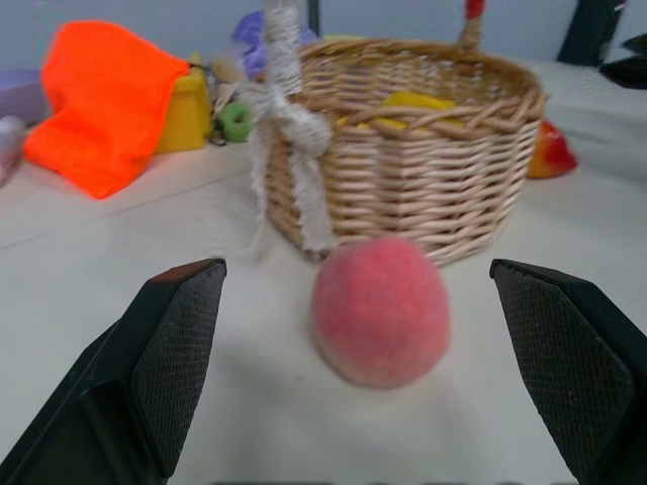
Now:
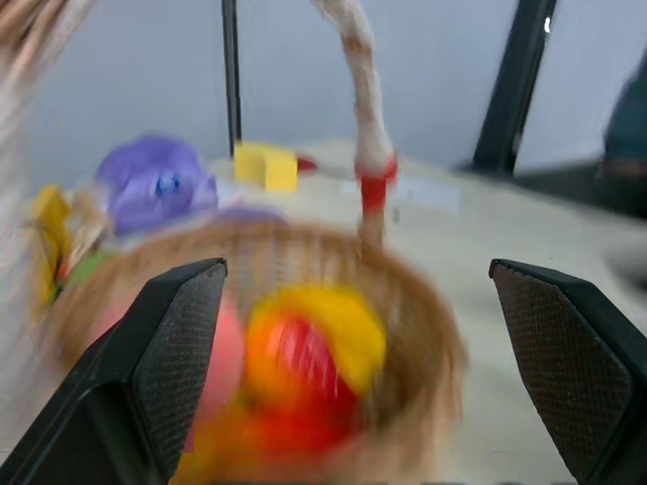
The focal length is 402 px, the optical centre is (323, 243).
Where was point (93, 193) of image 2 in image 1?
[230, 52]
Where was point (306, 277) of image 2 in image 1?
[413, 87]
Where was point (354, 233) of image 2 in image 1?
[454, 42]
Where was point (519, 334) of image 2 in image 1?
on the gripper
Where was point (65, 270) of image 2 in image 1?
[213, 113]
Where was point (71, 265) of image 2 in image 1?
[217, 110]
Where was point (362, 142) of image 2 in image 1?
out of view
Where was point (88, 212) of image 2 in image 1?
[225, 70]
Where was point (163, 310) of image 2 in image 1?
on the gripper
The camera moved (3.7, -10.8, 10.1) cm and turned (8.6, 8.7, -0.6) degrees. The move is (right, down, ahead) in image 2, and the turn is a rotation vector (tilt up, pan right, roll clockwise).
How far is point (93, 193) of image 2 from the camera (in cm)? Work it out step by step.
In image 1: (230, 52)
Lens distortion: small
With the camera's turn undone = (230, 52) rotated by (-8.6, -8.7, 0.6) degrees = (172, 113)
Disparity in y = 113 - 193 = -80 px
Pixels from centre = 113 - 243 = -130 px
Depth = (focal length × move down - pixels from centre × move ahead) / disparity = (402 × (-10.8) - (-130) × 10.1) / (-80) = (-4341.6 - (-1313)) / (-80) = -3028.6 / (-80) = 37.9 cm
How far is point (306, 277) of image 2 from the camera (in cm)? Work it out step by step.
In image 1: (413, 87)
Lens distortion: small
With the camera's turn undone = (413, 87) rotated by (-8.6, -8.7, 0.6) degrees = (349, 156)
Disparity in y = 156 - 277 = -121 px
Pixels from centre = 156 - 243 = -87 px
Depth = (focal length × move down - pixels from centre × move ahead) / disparity = (402 × (-10.8) - (-87) × 10.1) / (-121) = (-4341.6 - (-878.7)) / (-121) = -3462.9 / (-121) = 28.6 cm
